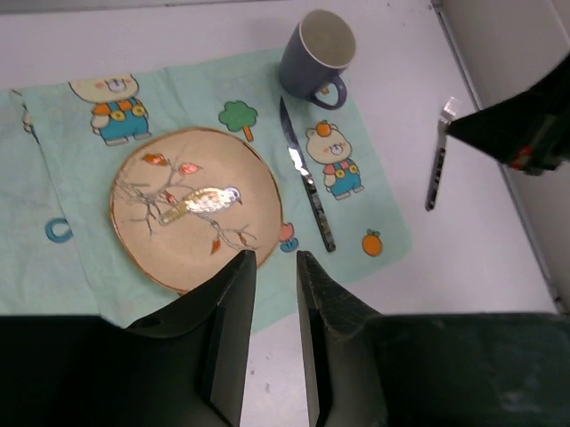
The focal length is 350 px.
claw tip to the plate @ column 196, row 209 distance (metres): 0.295
